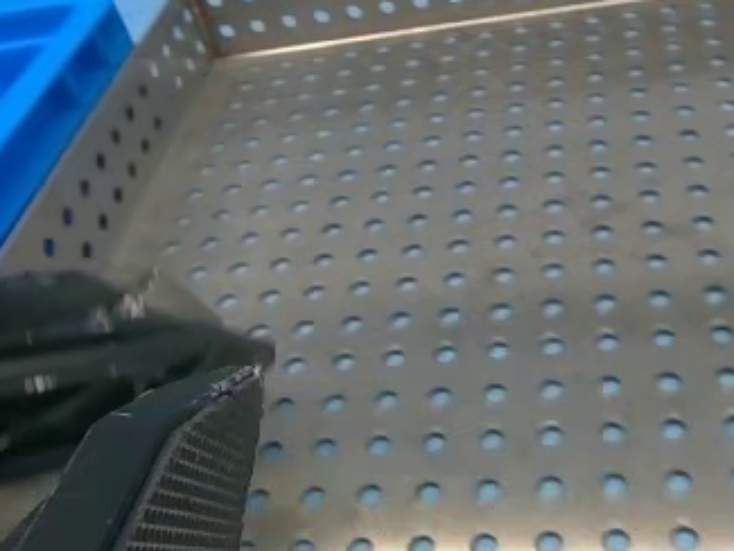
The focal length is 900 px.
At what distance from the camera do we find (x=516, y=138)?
0.345m

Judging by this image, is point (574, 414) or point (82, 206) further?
point (82, 206)

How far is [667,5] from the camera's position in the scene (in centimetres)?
38.3

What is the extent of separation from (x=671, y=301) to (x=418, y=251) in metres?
0.092

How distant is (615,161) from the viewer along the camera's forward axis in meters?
0.318

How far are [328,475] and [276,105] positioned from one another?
0.699ft

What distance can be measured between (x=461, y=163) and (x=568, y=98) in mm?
54

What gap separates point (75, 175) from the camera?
0.339 metres

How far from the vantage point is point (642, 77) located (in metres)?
0.350

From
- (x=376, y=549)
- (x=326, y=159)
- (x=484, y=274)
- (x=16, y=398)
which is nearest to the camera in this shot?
(x=16, y=398)

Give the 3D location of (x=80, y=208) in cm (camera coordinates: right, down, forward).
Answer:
(-10.5, -2.4, 34.0)

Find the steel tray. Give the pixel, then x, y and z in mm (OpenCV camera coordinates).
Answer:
[683, 272], at (98, -1, 270)

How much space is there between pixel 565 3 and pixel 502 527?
269mm

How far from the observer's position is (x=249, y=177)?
0.380 metres

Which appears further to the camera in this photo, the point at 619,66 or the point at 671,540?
the point at 619,66

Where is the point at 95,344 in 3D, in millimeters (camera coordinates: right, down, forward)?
(-57, 15, 196)

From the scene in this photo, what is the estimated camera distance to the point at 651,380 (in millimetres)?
244

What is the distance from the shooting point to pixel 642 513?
216mm
